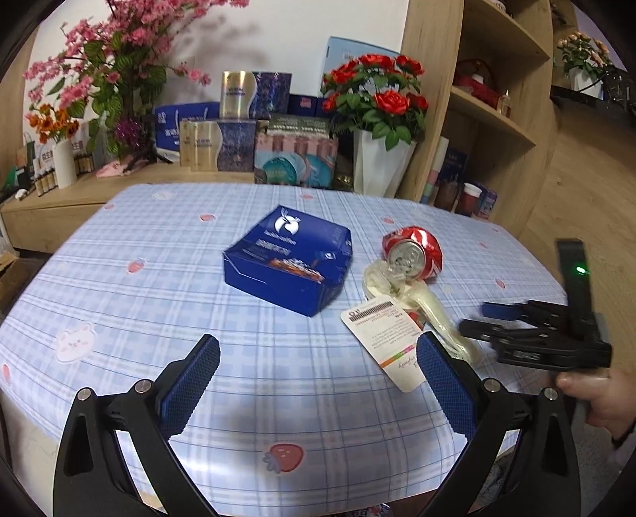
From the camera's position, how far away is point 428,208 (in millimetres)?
622

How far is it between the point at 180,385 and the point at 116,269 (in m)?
0.29

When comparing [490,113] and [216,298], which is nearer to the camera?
[216,298]

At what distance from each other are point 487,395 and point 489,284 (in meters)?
0.40

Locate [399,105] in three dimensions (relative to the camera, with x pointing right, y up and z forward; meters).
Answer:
(0.175, 0.336, 0.416)

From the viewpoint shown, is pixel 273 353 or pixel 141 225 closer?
pixel 273 353

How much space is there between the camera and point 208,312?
23.7 cm

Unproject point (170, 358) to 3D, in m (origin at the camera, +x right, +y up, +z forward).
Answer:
(-0.134, -0.086, 0.184)

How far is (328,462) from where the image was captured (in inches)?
5.47

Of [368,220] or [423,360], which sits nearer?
[423,360]

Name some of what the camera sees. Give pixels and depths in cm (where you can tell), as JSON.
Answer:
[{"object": "checked tablecloth", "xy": [159, 302], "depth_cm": 23.2}, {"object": "clear plastic wrapper", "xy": [429, 310]}, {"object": "crushed red can", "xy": [413, 253], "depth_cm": 29.6}, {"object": "blue coffee box", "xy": [290, 259], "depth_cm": 31.0}, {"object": "white paper tag", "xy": [386, 338], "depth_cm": 22.3}]

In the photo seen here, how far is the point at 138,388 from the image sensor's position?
0.199ft

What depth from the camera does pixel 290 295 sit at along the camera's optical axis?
0.25m

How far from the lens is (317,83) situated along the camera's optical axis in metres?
0.70

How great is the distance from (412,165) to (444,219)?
182 millimetres

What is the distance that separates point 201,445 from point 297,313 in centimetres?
16.7

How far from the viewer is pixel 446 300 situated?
0.31 metres

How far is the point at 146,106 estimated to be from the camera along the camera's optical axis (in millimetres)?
621
